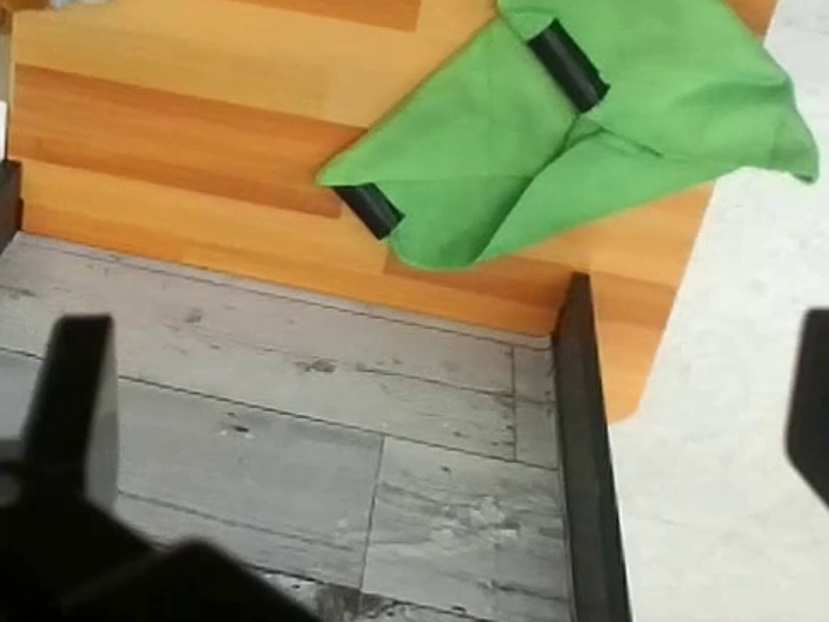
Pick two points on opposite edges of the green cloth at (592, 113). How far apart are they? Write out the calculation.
True span ≈ 21.5 cm
Edge pixels: (374, 232), (749, 29)
Span in pixels = √((749 - 374)² + (232 - 29)²) = 426 px
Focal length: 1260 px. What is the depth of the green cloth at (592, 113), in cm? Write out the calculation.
Distance from the camera = focal length × true span / span in pixels = 1260 × 21.5 / 426 = 63.6 cm
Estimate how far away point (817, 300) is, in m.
1.308
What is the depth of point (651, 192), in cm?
64.1
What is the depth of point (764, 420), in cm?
137.8
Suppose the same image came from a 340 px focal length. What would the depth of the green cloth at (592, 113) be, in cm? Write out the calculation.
Distance from the camera = focal length × true span / span in pixels = 340 × 21.5 / 426 = 17.2 cm
